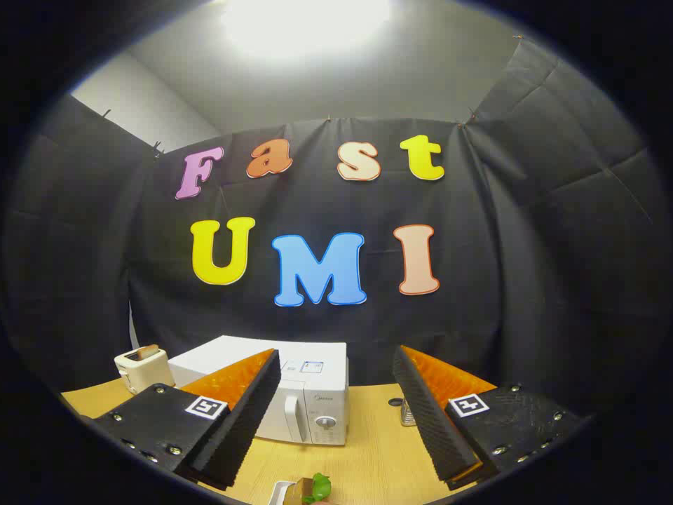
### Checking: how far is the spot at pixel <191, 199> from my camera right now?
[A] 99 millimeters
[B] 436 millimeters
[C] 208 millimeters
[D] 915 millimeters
D

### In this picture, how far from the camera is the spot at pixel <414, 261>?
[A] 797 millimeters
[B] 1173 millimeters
A

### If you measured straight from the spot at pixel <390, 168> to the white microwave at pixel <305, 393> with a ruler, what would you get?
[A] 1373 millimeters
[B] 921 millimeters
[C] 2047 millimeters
B

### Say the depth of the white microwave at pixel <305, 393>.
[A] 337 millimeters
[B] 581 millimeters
A

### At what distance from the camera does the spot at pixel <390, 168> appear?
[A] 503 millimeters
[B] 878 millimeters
B

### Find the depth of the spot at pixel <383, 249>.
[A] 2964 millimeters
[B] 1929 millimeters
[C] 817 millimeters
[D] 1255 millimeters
C

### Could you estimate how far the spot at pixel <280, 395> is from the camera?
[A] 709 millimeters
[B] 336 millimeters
B

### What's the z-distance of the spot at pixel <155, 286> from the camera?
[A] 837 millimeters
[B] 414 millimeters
A

